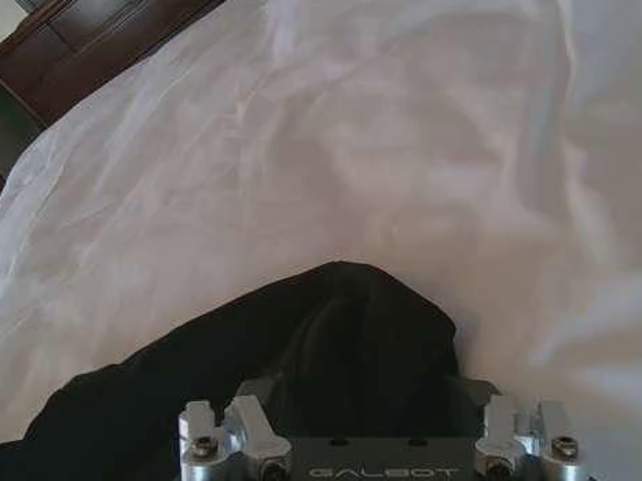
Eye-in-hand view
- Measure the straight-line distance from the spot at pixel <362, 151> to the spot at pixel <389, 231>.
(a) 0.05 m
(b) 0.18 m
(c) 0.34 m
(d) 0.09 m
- d
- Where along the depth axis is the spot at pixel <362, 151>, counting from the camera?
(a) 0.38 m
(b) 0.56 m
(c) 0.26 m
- a
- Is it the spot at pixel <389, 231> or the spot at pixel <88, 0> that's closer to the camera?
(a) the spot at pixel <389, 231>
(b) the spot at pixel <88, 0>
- a
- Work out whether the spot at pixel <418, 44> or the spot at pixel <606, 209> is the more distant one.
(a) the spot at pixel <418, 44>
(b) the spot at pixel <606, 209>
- a
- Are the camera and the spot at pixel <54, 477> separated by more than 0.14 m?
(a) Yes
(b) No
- a
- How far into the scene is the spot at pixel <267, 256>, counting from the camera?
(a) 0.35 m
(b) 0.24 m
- a
